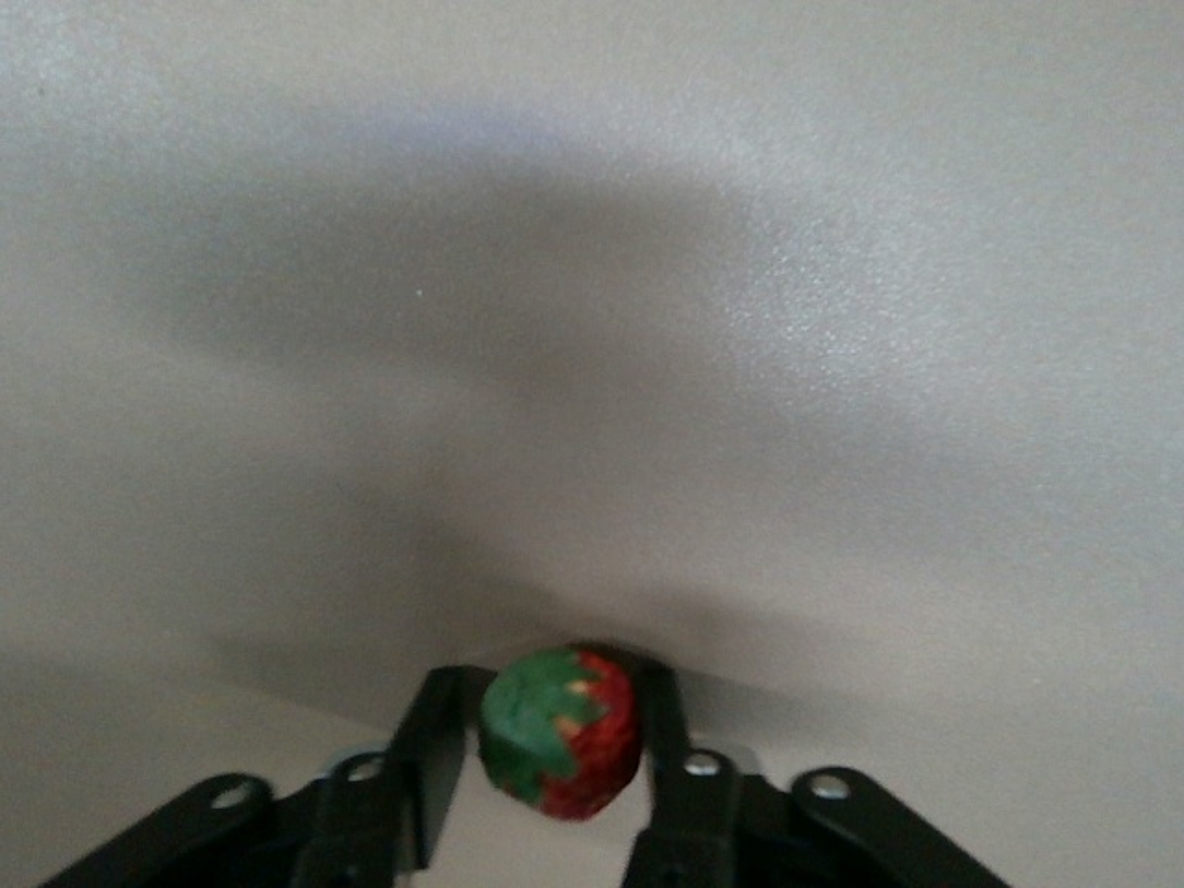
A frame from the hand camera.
narrower than 2.7 in, the strawberry near (561, 731)?
A) Yes
B) No
A
How much distance separates the camera from the strawberry near (561, 731)?
A) 4.8 in
B) 10.0 in
A
